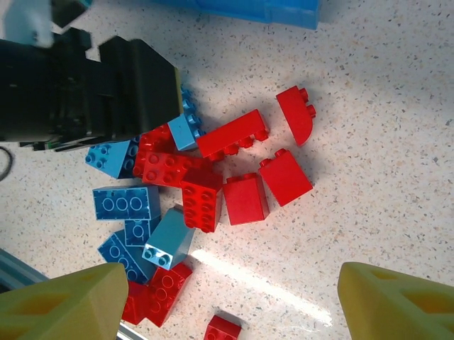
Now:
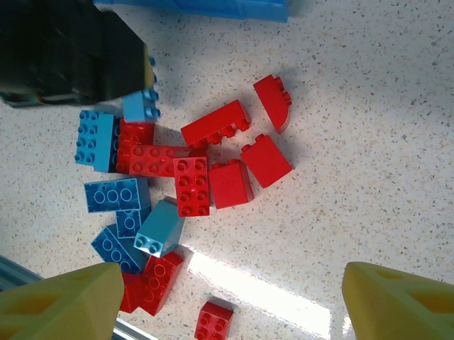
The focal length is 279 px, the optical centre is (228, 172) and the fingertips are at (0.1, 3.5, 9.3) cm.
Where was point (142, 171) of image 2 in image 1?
[155, 180]
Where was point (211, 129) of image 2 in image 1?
[228, 141]
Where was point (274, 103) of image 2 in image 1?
[298, 117]
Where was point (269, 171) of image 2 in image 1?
[287, 188]
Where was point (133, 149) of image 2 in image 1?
[149, 156]
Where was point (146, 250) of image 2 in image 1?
[155, 261]
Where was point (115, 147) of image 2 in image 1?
[131, 153]
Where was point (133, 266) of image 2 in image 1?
[140, 275]
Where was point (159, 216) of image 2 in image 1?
[169, 225]
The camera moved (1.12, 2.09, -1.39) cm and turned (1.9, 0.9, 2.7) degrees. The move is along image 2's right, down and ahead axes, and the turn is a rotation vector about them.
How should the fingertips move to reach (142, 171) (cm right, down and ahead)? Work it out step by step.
Same point in image 1: (155, 180)
Lens distortion: small
Without the rotation = (155, 180) rotated by (-1.9, -0.9, -2.7) degrees = (151, 193)
Shift in y = 193 - 171 = 22 px
Pixels from centre = 193 - 172 = 21 px
Depth = (focal length * move down - pixels from centre * move ahead) / shift = (279 * 2.09 - 21 * (-1.39)) / 22 = (583.11 - (-29.19)) / 22 = 612.3 / 22 = 27.8 cm
Right of the camera = (x - centre x) * depth / focal length = (142 - 228) * 27.8 / 279 = -8.6 cm
Down from the camera = (y - centre y) * depth / focal length = (171 - 172) * 27.8 / 279 = -0.1 cm
From the fingertips = (right, down, depth) - fingertips = (-8.6, -0.1, 27.8) - (0.1, 3.5, 9.3) = (-8.7, -3.6, 18.5) cm
Would closing now pinch that exact spot? no
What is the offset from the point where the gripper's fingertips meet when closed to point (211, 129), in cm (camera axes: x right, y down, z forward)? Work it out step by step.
Same point in image 1: (228, 141)
Lens distortion: small
Without the rotation = (228, 141) rotated by (-1.9, -0.9, -2.7) degrees = (222, 150)
Shift in y = 150 - 129 = 21 px
Pixels from centre = 150 - 172 = -22 px
Depth = (focal length * move down - pixels from centre * move ahead) / shift = (279 * 2.09 - (-22) * (-1.39)) / 21 = (583.11 - 30.58) / 21 = 552.53 / 21 = 26.3 cm
Right of the camera = (x - centre x) * depth / focal length = (211 - 228) * 26.3 / 279 = -1.6 cm
Down from the camera = (y - centre y) * depth / focal length = (129 - 172) * 26.3 / 279 = -4.1 cm
From the fingertips = (right, down, depth) - fingertips = (-1.6, -4.1, 26.3) - (0.1, 3.5, 9.3) = (-1.7, -7.6, 17.0) cm
Would closing now pinch that exact spot? no
